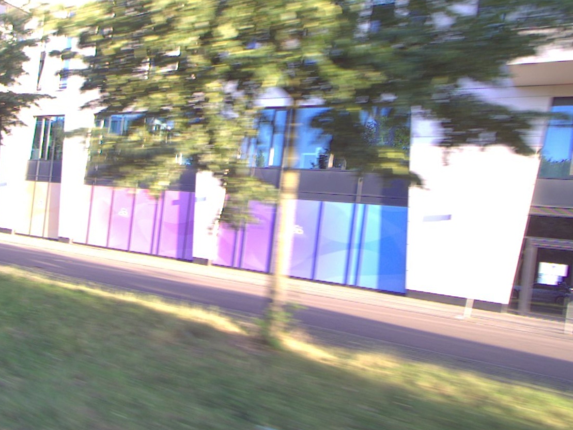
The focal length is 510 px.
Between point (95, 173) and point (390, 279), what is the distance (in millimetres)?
14697

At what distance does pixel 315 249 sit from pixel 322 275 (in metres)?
1.04

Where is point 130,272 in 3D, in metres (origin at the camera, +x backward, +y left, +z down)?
(-16.61, 5.22, 1.85)

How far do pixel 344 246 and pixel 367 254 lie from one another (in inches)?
37.6

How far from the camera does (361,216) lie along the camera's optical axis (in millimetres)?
19896

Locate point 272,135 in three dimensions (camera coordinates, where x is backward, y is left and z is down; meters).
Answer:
(-6.65, 0.20, -0.98)

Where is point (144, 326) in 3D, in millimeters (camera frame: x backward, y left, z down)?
(-6992, 2003, 1515)

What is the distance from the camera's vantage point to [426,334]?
10.9 metres

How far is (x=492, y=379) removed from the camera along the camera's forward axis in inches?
273

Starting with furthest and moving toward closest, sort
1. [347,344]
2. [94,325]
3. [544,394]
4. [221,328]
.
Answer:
[347,344] > [221,328] > [94,325] > [544,394]

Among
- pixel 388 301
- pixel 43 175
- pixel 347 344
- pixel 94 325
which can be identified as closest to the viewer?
pixel 94 325

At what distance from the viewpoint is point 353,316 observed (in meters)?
12.2

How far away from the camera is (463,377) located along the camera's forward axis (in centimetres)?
620

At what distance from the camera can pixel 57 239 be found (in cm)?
2787

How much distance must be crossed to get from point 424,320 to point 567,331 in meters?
4.36

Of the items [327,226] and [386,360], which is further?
[327,226]

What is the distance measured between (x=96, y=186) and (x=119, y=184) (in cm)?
66

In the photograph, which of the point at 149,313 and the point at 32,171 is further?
the point at 32,171

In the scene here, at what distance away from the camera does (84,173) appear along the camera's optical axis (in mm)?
5102

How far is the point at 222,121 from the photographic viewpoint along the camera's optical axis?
20.6ft

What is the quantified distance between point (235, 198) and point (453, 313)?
37.8 feet

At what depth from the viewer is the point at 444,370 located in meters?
6.56

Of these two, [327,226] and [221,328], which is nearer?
[221,328]
